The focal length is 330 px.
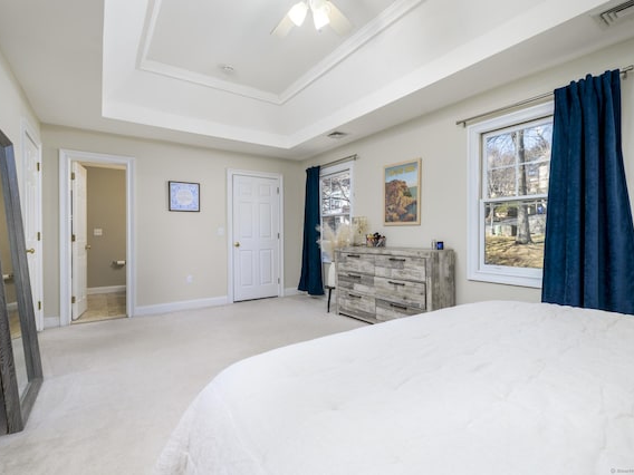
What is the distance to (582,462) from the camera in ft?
1.81

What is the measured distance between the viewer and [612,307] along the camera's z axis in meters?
2.32

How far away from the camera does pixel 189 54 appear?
341cm

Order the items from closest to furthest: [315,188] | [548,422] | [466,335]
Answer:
[548,422], [466,335], [315,188]

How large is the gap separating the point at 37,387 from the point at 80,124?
3008mm

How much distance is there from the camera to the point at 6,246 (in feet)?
6.90

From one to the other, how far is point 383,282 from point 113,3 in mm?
3389

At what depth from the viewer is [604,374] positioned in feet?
2.96

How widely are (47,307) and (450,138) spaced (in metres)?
4.95

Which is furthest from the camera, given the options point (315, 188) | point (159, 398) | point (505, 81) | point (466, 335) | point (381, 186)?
point (315, 188)

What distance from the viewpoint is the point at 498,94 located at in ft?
10.00

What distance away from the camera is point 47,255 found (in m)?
3.91

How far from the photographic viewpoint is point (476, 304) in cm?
173

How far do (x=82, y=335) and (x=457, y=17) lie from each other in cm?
470

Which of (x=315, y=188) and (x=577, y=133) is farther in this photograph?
(x=315, y=188)

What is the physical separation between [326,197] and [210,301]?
7.89ft

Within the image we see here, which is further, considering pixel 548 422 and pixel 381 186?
pixel 381 186

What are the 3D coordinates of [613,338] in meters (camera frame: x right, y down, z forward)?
(1.08, 0.37, 1.22)

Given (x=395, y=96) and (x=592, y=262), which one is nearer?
(x=592, y=262)

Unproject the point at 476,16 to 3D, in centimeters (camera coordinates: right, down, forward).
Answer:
(121, -169, 254)

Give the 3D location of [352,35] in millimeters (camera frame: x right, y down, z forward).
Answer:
(337, -1950, 3197)

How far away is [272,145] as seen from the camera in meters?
4.93

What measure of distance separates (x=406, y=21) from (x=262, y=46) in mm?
1385
